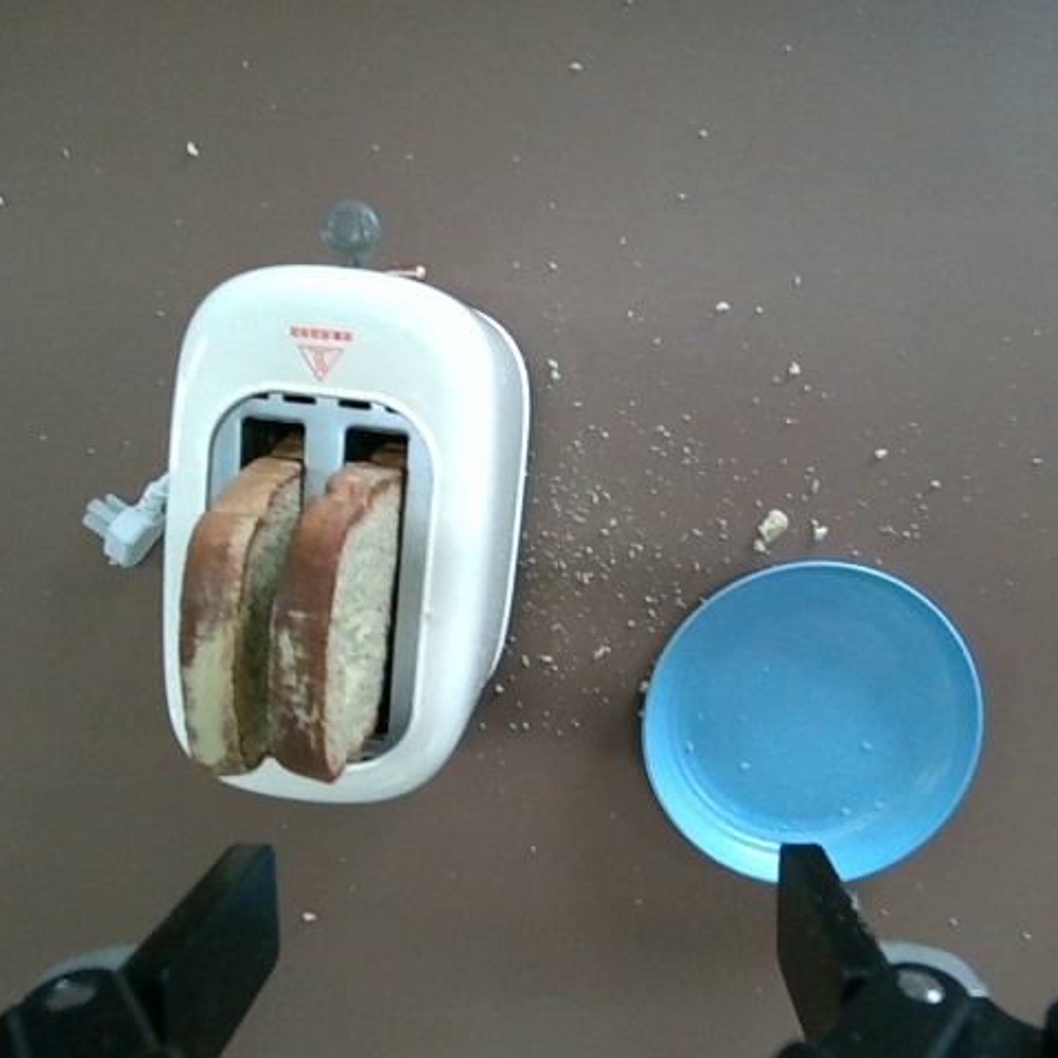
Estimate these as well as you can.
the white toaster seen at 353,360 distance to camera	0.325 m
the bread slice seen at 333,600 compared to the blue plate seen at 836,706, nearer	the bread slice
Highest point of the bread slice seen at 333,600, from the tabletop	0.236 m
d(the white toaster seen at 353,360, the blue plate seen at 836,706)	0.345 m
